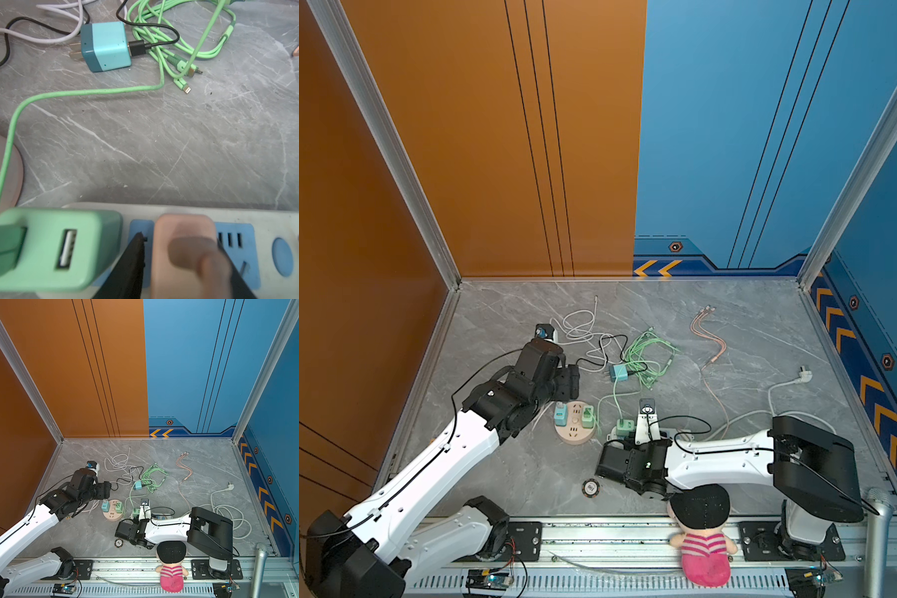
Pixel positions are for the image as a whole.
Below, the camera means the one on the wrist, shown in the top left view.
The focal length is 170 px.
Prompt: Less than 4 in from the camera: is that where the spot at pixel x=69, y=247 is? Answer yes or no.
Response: yes

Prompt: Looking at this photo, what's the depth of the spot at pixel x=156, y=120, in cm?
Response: 16.9 cm

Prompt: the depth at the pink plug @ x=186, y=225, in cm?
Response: 8.0 cm

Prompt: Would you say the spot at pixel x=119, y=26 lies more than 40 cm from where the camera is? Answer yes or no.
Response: no

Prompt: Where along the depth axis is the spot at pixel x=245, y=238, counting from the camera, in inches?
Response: 3.8 in

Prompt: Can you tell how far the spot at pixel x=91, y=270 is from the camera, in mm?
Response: 67 mm

